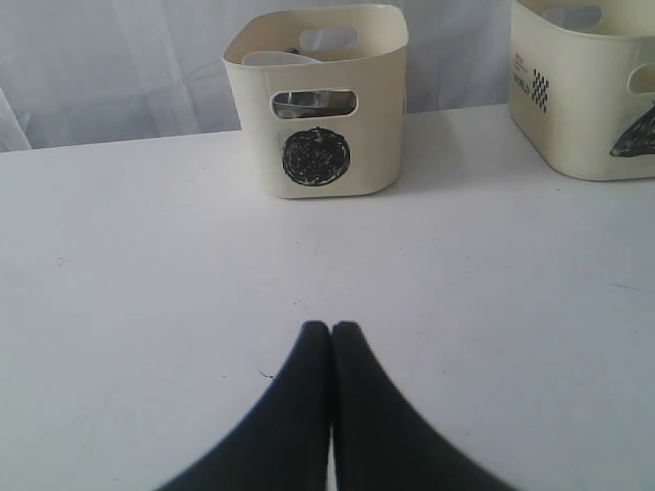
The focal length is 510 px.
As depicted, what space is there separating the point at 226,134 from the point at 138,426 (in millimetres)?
474

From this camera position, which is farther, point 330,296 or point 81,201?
point 81,201

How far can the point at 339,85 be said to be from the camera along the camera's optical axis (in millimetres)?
440

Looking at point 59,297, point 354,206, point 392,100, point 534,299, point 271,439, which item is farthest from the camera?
point 354,206

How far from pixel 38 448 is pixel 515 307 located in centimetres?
32.2

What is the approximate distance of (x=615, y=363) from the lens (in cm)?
32.4

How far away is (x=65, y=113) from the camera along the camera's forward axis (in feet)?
2.506

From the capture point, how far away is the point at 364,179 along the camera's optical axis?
0.511 m

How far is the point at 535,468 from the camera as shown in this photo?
271 millimetres

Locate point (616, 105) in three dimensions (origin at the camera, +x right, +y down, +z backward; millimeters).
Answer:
(250, -122, -443)

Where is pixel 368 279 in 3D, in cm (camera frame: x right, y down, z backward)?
(3.3, 2.7, -41.3)

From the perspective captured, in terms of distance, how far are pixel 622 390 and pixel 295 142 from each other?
12.79 inches

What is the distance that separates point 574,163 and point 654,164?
0.217 feet

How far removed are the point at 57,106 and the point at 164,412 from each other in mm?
615

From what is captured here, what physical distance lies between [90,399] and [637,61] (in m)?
0.483

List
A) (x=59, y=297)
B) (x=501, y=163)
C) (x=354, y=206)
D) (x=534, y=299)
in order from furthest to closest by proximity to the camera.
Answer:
(x=501, y=163)
(x=354, y=206)
(x=59, y=297)
(x=534, y=299)

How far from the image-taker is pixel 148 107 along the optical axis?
2.495 feet

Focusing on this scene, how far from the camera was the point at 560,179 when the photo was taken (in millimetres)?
519

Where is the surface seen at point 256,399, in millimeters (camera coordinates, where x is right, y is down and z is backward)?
(-44, 96, -324)

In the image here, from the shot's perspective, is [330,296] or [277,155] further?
[277,155]

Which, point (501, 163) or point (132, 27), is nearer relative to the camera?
point (501, 163)

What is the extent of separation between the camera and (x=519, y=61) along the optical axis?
57.8 centimetres

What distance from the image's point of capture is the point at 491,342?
0.346 m
